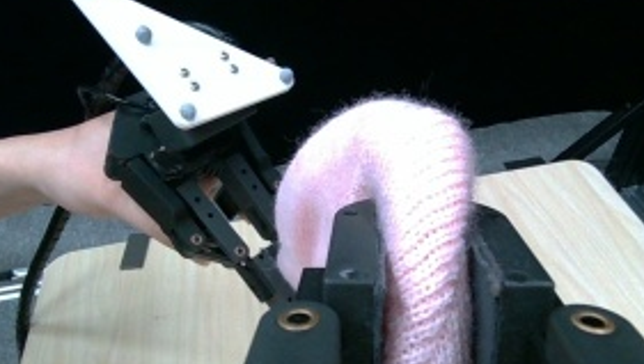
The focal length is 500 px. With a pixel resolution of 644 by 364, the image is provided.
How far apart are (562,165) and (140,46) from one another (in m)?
0.511

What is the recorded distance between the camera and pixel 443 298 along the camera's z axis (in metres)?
0.080

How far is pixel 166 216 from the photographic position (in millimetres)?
246

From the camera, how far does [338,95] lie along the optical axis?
1177 mm

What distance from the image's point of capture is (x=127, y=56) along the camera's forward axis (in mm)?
203

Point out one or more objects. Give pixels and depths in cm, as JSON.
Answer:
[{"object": "cloth", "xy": [406, 273], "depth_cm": 8.3}]

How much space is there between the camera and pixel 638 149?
136.0 cm

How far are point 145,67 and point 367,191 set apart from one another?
5.25 inches

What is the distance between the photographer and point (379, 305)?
0.076 m

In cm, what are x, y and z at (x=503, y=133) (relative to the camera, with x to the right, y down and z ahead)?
(56.7, -15.1, 152.0)

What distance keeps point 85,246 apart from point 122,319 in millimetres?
1023

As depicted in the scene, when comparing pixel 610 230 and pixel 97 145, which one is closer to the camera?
pixel 97 145

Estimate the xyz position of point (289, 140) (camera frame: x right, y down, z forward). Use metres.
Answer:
(-0.075, -0.100, 1.241)

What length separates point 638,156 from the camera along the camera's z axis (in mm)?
1380

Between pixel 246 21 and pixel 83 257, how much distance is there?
2.115ft

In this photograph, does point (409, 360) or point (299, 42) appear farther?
point (299, 42)

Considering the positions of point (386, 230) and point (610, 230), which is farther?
point (610, 230)

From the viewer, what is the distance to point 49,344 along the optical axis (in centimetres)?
44.3
